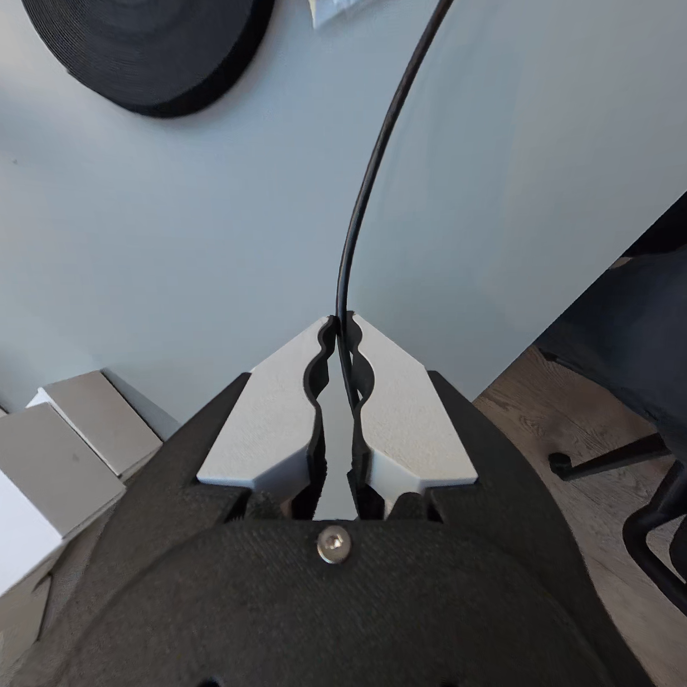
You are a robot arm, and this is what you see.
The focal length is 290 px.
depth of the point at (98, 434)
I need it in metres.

That's 0.26 metres.

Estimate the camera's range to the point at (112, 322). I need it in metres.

Close to 0.28 metres.

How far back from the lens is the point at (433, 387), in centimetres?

Maybe 9 centimetres.

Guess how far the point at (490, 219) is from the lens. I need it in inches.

8 inches or so.

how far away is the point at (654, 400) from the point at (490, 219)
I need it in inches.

Around 9 inches.

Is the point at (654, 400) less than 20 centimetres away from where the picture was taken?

no

